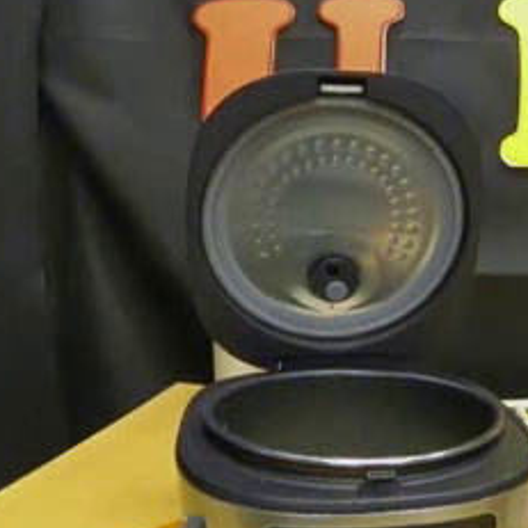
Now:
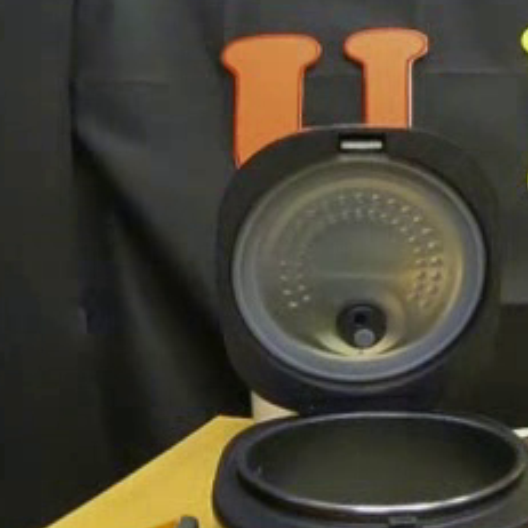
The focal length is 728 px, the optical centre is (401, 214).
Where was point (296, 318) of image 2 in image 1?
[265, 270]
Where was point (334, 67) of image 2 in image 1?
[308, 30]
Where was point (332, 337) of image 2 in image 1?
[303, 291]
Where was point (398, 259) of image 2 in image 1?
[374, 211]
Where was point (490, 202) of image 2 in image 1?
[469, 156]
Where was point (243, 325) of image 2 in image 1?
[211, 277]
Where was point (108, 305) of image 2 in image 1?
[67, 268]
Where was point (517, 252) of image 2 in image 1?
[490, 219]
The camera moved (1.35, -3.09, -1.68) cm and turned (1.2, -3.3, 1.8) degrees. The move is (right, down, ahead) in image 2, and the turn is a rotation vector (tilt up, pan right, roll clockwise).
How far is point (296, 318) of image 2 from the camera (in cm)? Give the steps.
In image 1: (265, 270)
Lens distortion: too large to triangulate
Estimated depth ≈ 54.2 cm
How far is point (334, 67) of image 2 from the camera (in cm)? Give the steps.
In image 1: (308, 30)
Lens distortion: too large to triangulate
Estimated depth ≈ 105.7 cm
